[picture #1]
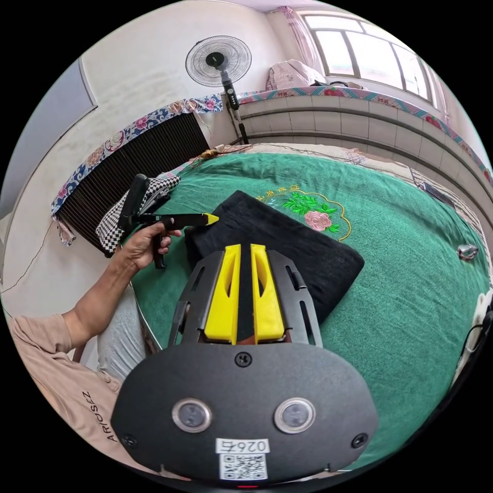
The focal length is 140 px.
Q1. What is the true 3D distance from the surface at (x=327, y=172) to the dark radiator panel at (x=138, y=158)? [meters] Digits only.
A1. 1.189

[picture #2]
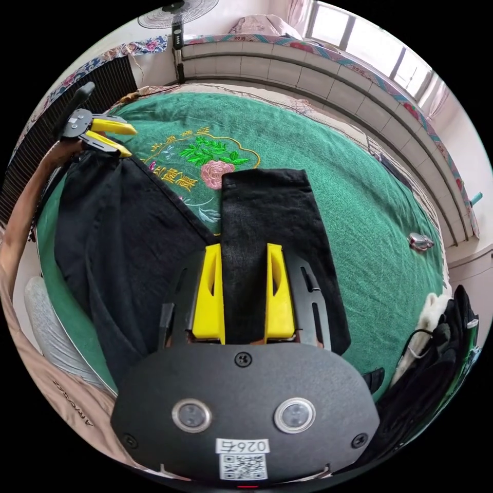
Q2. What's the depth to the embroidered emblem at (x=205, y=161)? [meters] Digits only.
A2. 0.223

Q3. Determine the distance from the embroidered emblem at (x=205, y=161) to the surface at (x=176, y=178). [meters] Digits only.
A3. 0.059

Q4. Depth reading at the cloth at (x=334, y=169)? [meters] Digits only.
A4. 0.238

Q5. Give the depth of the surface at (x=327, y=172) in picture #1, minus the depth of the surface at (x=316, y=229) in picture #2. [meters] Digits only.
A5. 0.191

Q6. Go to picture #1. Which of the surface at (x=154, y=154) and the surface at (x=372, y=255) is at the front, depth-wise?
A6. surface at (x=372, y=255)

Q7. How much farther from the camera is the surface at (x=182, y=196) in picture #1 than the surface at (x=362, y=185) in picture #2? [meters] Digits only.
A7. 0.356

